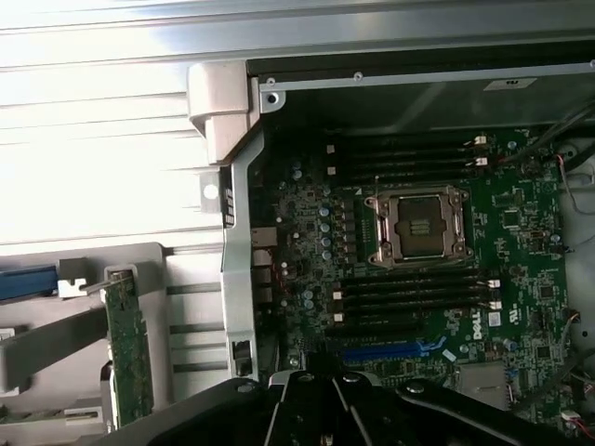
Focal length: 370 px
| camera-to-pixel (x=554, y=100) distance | 292 millimeters |
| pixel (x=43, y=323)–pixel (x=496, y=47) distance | 454 millimeters |
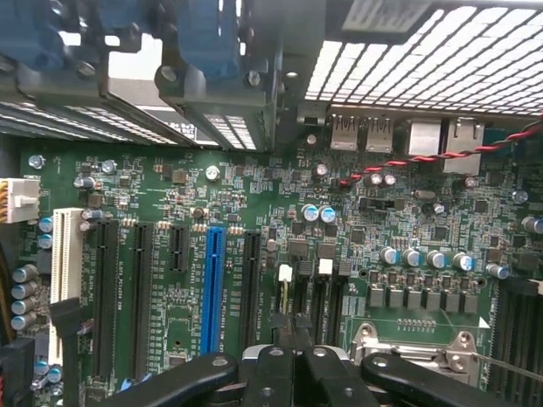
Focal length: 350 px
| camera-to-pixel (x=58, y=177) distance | 193 millimeters |
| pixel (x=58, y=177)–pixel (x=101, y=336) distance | 93 millimeters |
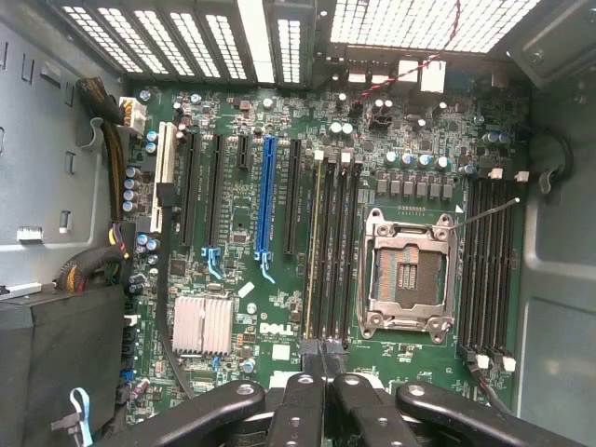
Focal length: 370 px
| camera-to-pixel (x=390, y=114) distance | 293 millimeters |
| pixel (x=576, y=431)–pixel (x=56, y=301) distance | 320 millimeters |
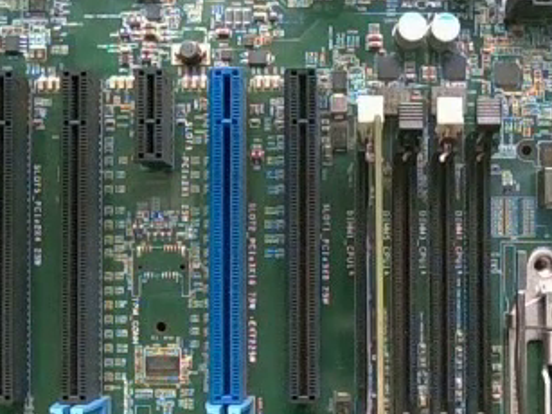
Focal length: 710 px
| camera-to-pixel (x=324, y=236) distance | 198 millimeters |
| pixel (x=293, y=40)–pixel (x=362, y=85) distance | 23 millimeters |
